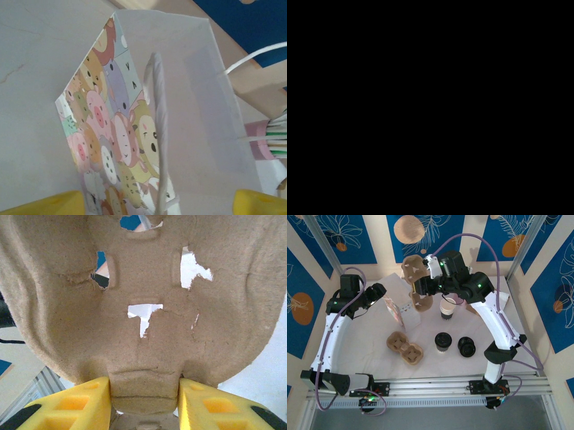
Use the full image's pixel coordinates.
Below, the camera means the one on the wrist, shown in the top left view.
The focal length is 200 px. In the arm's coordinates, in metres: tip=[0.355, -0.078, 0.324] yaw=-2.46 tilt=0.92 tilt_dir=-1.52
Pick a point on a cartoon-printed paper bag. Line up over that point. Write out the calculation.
Cartoon-printed paper bag: pixel (119, 145)
Going straight down, the gripper lands at: (43, 183)
Gap right in the image ~ 0.035 m
Gap up in the image ~ 0.043 m
Image right, in the arm's axes = (cos(yaw), sin(yaw)) = (cos(-2.46), sin(-2.46)) = (-0.777, -0.630)
Image up, in the arm's axes = (-sin(yaw), cos(yaw)) = (0.630, -0.777)
Move = gap right * image right + gap up * image up = 0.035 * (-0.777, -0.630) + 0.043 * (0.630, -0.777) = (0.000, -0.055) m
New position = tip + move = (0.355, -0.078) + (0.000, -0.055) = (0.355, -0.133) m
Distance to move = sqrt(0.000**2 + (-0.055)**2) = 0.055 m
Lined up already (within 0.02 m)? 0.055 >= 0.02, so no
